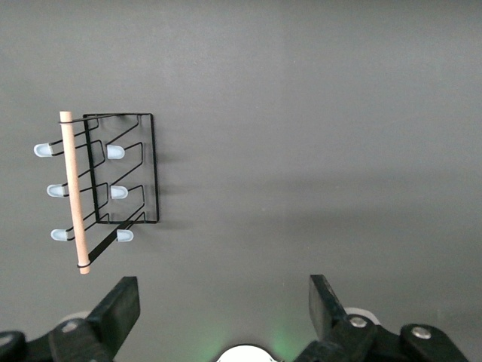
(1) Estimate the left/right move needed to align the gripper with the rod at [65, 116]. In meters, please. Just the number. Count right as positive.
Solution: -0.190
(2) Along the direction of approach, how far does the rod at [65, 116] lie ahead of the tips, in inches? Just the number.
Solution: 6.8
